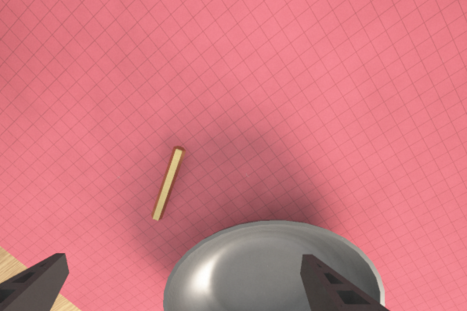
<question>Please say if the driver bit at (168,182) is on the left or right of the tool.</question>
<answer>Left</answer>
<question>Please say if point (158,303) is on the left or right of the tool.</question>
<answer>Left</answer>
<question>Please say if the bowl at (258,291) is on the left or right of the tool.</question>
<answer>Right</answer>
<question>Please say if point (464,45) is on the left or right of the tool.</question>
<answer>Right</answer>
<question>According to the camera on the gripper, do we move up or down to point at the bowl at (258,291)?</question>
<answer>Down</answer>
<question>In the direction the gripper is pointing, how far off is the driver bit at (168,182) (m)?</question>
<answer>About 0.112 m</answer>
